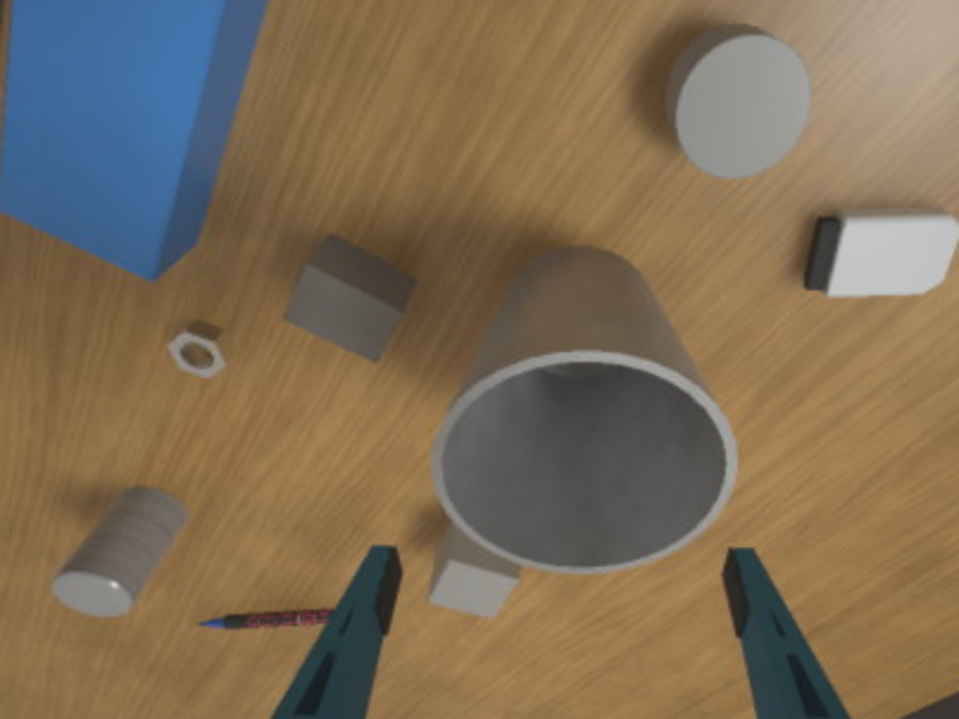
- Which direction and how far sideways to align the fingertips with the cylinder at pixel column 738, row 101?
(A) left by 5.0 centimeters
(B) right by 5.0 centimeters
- (B) right by 5.0 centimeters
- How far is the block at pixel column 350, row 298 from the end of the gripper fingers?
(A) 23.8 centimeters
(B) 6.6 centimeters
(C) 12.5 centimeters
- (C) 12.5 centimeters
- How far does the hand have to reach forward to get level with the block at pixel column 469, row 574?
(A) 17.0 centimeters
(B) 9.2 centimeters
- (B) 9.2 centimeters
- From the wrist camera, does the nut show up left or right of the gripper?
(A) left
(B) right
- (A) left
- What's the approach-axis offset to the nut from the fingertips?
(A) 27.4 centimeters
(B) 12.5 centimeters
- (B) 12.5 centimeters
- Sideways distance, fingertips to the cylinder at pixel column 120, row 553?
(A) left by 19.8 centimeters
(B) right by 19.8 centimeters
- (A) left by 19.8 centimeters
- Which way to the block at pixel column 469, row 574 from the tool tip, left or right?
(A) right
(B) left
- (B) left
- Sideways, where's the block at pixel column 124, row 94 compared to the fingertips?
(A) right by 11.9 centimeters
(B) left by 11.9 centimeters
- (B) left by 11.9 centimeters
